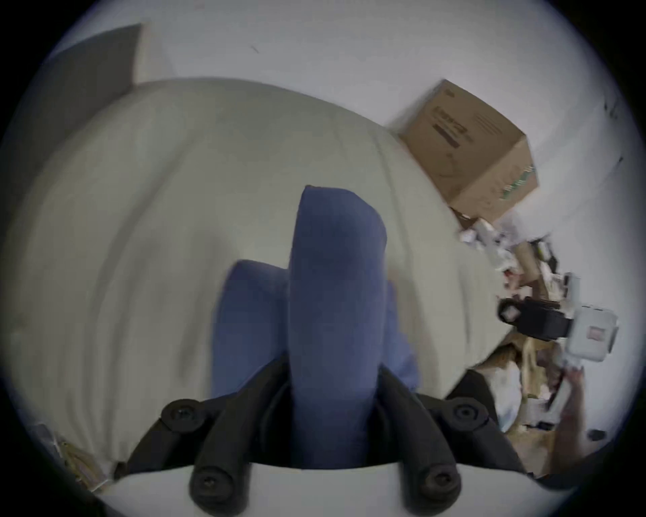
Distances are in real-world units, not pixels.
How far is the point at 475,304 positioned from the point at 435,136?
2.739 ft

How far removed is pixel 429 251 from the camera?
417 millimetres

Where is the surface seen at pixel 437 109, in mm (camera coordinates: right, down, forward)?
(616, -809, 699)

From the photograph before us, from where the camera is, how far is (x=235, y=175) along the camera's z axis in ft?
0.878

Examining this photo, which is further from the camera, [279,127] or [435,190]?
[435,190]

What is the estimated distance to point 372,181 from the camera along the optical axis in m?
0.448

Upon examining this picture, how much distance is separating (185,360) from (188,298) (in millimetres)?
65

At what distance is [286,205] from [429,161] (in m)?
0.880

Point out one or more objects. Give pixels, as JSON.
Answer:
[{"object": "shirt", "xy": [331, 314]}]

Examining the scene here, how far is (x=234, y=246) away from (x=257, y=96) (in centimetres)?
61.6

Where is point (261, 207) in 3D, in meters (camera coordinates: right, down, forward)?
(-0.089, -0.075, 0.260)

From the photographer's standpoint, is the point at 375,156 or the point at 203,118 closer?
the point at 203,118

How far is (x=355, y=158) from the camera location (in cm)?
47.4

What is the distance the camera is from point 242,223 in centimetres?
23.5

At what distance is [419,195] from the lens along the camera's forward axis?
567 millimetres

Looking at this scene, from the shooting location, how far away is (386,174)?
0.514m

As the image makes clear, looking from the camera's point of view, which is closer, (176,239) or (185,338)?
(185,338)

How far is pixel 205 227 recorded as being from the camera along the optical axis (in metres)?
0.208
